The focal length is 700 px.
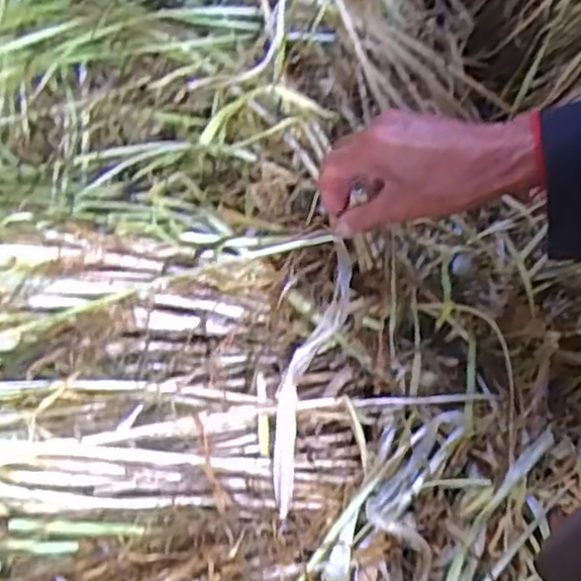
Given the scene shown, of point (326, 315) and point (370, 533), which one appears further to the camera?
point (326, 315)

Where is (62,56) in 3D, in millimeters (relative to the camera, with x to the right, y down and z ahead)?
(-190, -193, 615)

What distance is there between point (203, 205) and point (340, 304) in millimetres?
153

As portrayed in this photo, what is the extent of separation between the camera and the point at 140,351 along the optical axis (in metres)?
0.52

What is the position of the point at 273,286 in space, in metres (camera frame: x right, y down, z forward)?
(-0.013, -0.002, 0.530)

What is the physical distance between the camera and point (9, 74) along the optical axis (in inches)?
24.91

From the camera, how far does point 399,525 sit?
464mm

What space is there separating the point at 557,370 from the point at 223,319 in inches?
10.98

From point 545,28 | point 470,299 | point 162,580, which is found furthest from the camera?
point 545,28

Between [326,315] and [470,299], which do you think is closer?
[326,315]

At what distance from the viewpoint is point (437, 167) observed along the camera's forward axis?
18.05 inches

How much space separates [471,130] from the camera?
463 mm

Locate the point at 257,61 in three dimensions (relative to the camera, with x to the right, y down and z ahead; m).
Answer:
(-0.026, -0.183, 0.592)

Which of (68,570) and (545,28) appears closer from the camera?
(68,570)

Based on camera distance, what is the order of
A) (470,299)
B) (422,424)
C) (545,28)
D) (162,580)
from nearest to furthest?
1. (162,580)
2. (422,424)
3. (470,299)
4. (545,28)

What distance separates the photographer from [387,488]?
48.0 centimetres

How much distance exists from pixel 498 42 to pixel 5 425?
0.61 meters

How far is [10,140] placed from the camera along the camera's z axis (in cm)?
70.6

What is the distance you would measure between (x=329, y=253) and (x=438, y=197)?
0.12 m

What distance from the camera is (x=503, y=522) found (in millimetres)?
476

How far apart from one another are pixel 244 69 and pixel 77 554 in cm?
39.6

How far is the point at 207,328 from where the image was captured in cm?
52.7

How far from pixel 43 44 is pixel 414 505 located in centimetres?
48.5
